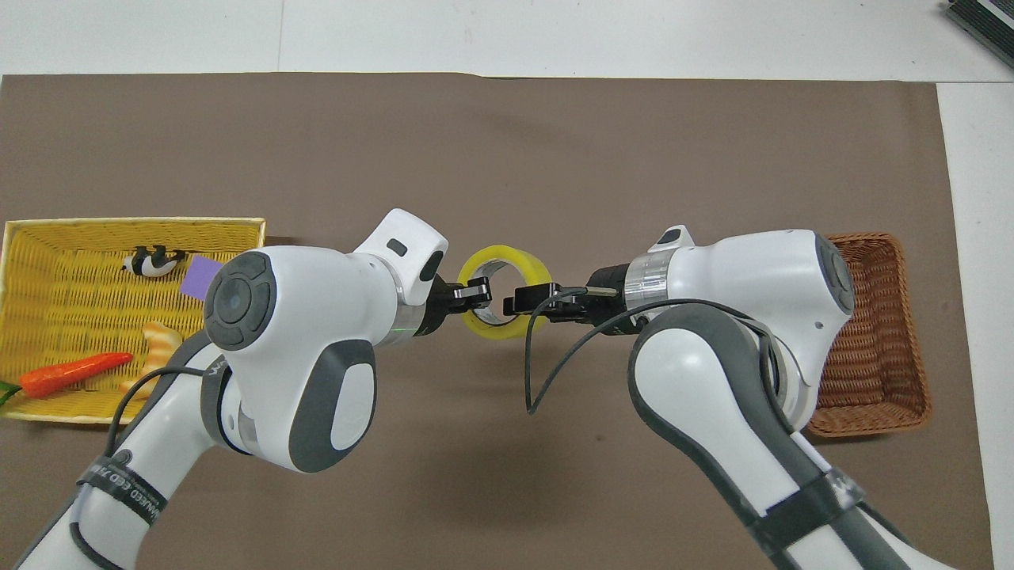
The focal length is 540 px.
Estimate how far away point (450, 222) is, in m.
0.895
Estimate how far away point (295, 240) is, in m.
0.886
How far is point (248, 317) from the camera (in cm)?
37.4
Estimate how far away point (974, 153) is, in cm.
92.2
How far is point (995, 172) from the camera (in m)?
0.915
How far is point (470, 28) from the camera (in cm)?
94.5
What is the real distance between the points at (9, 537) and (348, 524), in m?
0.505
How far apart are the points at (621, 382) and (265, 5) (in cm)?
88.4
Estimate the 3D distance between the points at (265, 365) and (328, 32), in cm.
75.6
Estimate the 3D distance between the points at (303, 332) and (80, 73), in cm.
89.5
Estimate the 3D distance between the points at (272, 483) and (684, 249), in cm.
69.5
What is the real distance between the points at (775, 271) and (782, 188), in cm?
55.2
